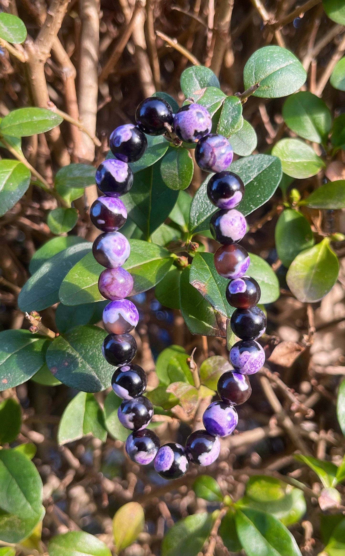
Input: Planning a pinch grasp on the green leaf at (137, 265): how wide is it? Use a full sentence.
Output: The span of the green leaf at (137, 265) from edge to edge is 13 millimetres.
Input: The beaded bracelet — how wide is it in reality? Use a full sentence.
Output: The beaded bracelet is roughly 34 millimetres across.
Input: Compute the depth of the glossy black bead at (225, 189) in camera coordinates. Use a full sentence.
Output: Along the camera's viewing axis, the glossy black bead at (225, 189) is 105 millimetres out.
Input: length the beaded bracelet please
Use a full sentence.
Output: From one end to the other, the beaded bracelet is roughly 80 millimetres.
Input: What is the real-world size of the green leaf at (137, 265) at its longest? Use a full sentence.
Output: In real life, the green leaf at (137, 265) is about 27 millimetres long.
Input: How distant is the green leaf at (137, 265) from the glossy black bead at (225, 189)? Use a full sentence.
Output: The 3D distance between the glossy black bead at (225, 189) and the green leaf at (137, 265) comes to 30 millimetres.
